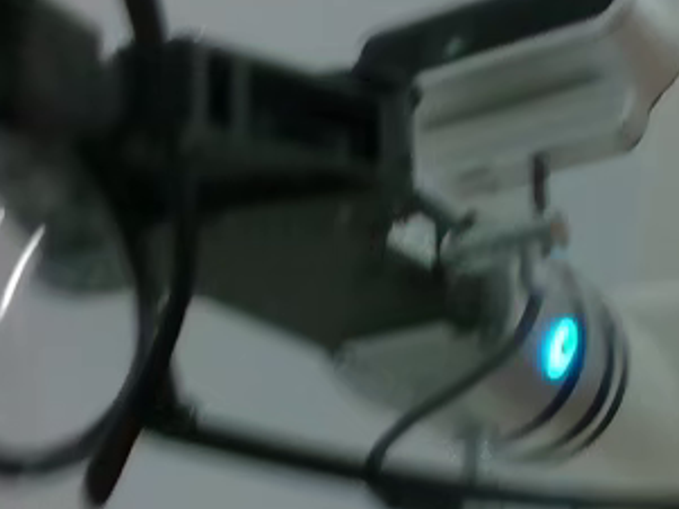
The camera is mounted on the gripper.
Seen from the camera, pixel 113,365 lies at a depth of 81.8 cm.
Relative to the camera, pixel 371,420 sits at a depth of 79.0 cm.
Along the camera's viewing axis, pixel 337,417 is 79.4 cm out.
